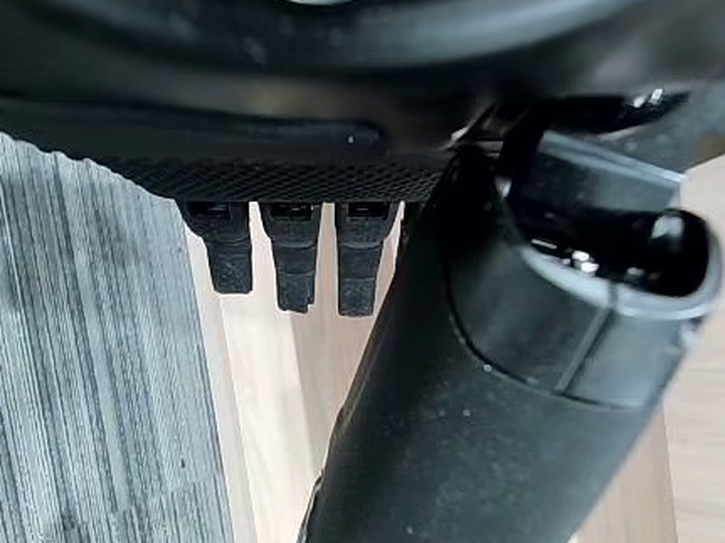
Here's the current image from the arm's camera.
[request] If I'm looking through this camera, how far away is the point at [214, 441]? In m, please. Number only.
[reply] 0.683
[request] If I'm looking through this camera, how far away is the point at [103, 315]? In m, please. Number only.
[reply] 0.604
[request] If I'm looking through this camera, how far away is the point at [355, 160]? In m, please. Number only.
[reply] 0.066
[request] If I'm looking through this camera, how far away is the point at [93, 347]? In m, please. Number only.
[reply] 0.593
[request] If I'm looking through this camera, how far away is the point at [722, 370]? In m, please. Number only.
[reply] 0.547
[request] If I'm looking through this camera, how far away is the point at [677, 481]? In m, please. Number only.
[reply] 0.589
